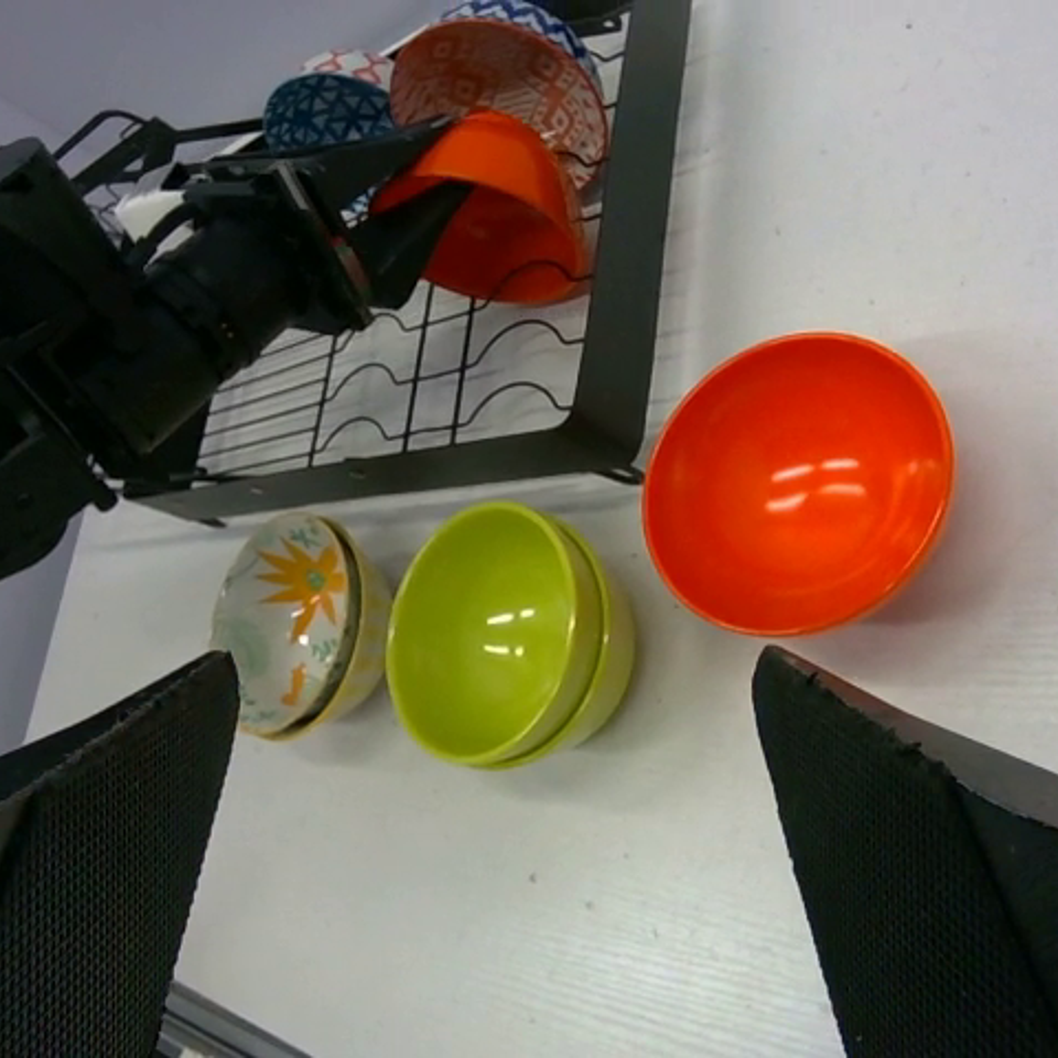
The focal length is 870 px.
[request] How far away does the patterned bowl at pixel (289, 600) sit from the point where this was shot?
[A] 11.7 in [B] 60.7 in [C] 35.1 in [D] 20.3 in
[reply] [D] 20.3 in
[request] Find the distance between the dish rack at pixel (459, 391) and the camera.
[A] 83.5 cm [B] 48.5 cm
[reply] [B] 48.5 cm
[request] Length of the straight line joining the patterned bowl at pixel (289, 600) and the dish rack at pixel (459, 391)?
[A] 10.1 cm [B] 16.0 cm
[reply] [B] 16.0 cm
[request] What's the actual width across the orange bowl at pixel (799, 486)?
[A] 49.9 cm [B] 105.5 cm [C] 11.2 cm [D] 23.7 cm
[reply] [C] 11.2 cm
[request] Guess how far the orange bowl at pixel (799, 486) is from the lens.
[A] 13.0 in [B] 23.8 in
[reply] [A] 13.0 in
